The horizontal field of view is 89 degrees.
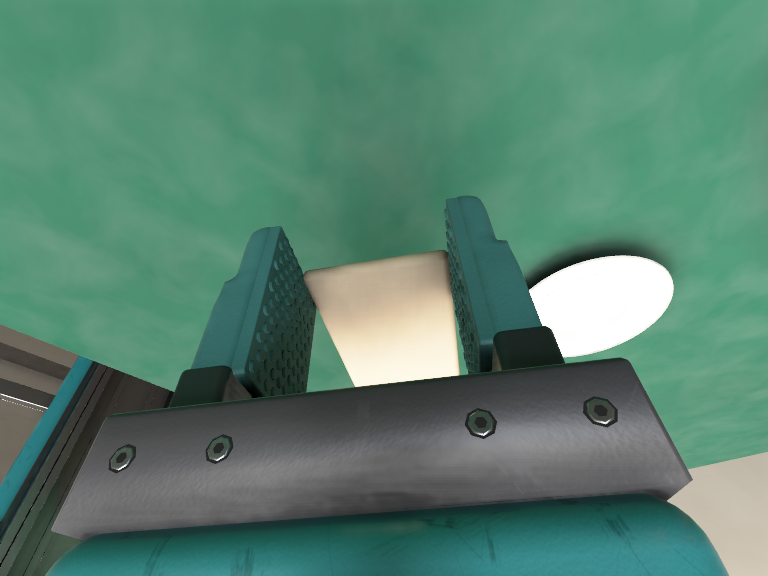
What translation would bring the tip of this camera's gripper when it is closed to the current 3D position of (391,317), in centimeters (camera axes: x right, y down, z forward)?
(0.6, 2.1, 1.6)

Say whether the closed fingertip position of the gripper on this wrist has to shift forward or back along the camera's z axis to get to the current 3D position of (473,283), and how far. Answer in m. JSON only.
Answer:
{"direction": "back", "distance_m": 0.041}

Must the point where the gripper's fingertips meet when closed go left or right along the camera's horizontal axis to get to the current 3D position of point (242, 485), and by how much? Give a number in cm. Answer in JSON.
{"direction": "left", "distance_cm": 1.8}

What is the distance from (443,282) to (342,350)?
5.4 cm

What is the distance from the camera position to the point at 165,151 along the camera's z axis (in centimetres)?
21.6

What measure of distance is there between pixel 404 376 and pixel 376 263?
0.070 meters

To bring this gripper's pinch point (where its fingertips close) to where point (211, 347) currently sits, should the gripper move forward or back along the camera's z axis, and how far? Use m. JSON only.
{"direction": "back", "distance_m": 0.041}

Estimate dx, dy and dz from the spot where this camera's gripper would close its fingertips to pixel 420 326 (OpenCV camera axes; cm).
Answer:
(1.8, 2.5, 2.0)

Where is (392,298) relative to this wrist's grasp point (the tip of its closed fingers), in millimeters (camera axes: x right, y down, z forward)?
(7, 14, 8)

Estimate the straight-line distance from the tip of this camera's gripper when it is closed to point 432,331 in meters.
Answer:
0.042

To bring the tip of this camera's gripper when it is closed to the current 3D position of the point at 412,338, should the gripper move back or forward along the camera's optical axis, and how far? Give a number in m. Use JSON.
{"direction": "forward", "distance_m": 0.026}

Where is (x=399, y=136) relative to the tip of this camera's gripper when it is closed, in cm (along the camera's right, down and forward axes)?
(1.2, -7.2, 8.2)

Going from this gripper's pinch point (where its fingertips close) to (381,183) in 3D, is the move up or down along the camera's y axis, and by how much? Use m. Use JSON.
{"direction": "up", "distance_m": 0.052}

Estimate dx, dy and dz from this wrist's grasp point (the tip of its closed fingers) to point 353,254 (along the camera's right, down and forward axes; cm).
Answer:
(-1.8, -1.3, 14.3)

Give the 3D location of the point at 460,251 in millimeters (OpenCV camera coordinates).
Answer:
(19, -9, 98)

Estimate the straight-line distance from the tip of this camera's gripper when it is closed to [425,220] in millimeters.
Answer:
132

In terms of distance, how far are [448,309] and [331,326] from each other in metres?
0.045

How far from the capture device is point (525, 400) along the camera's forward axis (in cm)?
6.2

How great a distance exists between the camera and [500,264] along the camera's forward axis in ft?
0.300

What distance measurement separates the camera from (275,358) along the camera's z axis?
0.100 metres
